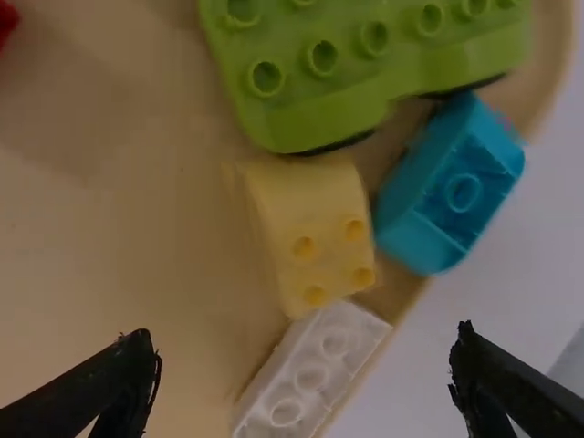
What's the left-right and up-down distance between where the gripper is pointing and the green block at (310, 73) in inches? Reply in plain English. Getting the TCP in line with the green block at (310, 73) takes 0.1 inches right and 2.6 inches up.
Going 0.64 inches along the direction the fingers point: short of the teal block at (451, 182) still? (Y/N) Y
Give the lateral move that would center the gripper on the yellow block at (320, 241). Measure in inches. Reply in plain English. Lining my fingers up with the yellow block at (320, 241) takes a sideways move of 0.2 inches right.
Check whether the white block at (314, 370) sits less than 0.98 inches away from the jaw tips. (Y/N) N
The teal block at (451, 182), left of the hand or right of it? Reply in plain English. Aligning the TCP with the teal block at (451, 182) requires a shift to the right.
Homework: given the wrist camera view, must the robot's hand move up or down to point directly at the yellow block at (320, 241)? Reply in plain English. As shown by the wrist cam, the gripper reaches the yellow block at (320, 241) in aim by moving up.
